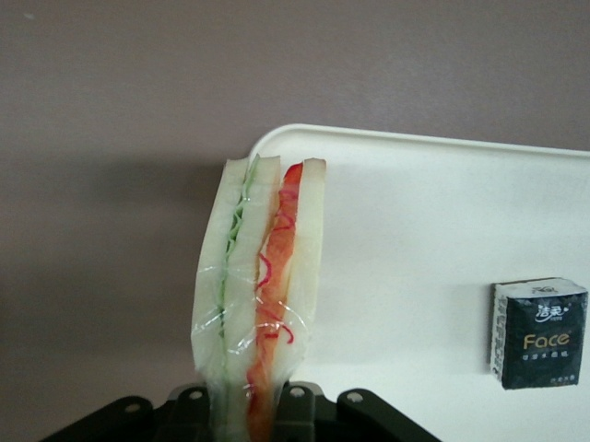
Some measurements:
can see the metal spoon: no
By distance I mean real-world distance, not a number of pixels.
range pixel 195,238 to pixel 293,426: 0.185 meters
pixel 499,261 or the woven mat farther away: no woven mat in this image
the sandwich distance from lens: 0.123 meters
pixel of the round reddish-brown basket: round reddish-brown basket not visible
